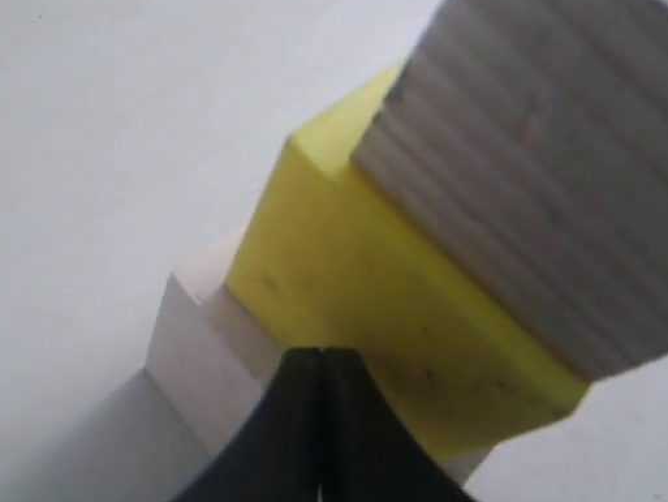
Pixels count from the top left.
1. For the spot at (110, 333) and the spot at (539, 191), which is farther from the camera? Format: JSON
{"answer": "spot at (110, 333)"}
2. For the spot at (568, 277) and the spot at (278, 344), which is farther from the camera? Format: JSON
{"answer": "spot at (278, 344)"}
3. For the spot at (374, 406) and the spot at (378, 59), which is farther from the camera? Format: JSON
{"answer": "spot at (378, 59)"}
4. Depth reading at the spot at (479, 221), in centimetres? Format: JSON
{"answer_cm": 9.1}
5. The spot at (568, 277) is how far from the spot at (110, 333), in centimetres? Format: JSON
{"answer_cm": 17.1}
